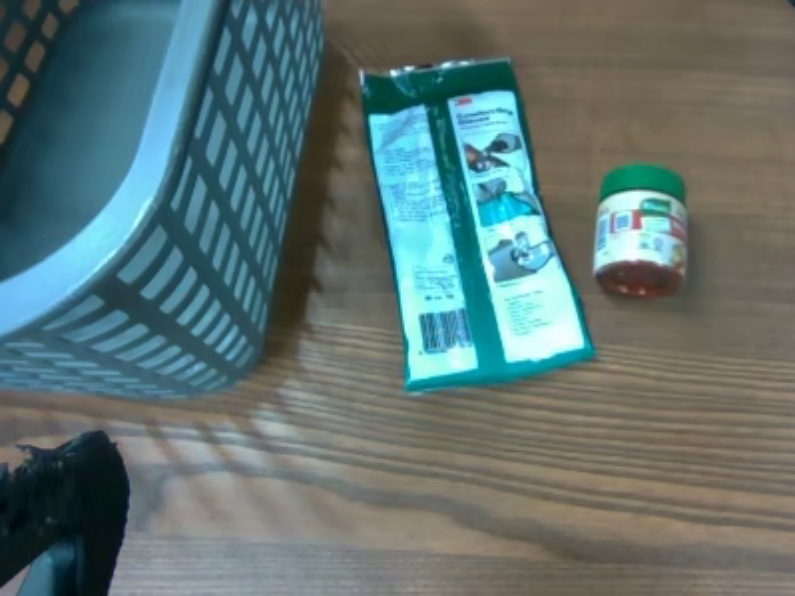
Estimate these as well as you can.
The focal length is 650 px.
* **the barcode near column 443, row 325 depth along approach from the gripper tips:** 12.8 in
* **end effector tip to the teal packet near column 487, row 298 distance:** 15.3 in
* **lateral correction for the barcode near column 443, row 325:** left
